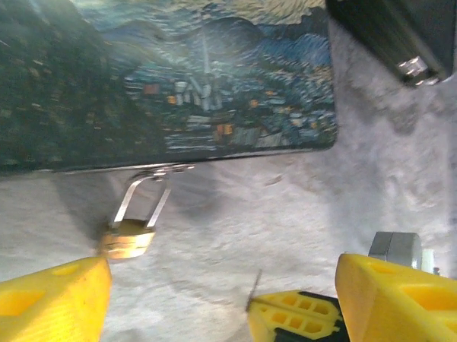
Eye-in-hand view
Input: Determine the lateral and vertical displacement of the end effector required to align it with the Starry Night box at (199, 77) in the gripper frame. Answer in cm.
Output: left by 1.0, then up by 4.7
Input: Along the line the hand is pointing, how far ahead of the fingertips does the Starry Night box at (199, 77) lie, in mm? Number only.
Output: 72
